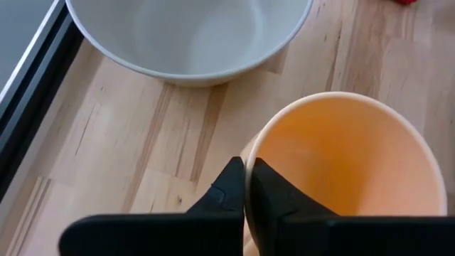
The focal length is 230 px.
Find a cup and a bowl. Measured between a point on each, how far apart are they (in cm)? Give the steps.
Cup: pixel (346, 149), depth ≈ 13.1 cm
Bowl: pixel (192, 42), depth ≈ 21.7 cm
Offset across the image ≈ 13.9 cm
Depth offset = 21.7 − 13.1 = 8.6 cm
Distance = √(offset across the image² + depth offset²) = √(13.9² + 8.6²) = 16.3 cm
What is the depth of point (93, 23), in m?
0.152
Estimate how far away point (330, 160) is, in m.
0.142
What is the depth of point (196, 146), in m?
0.192
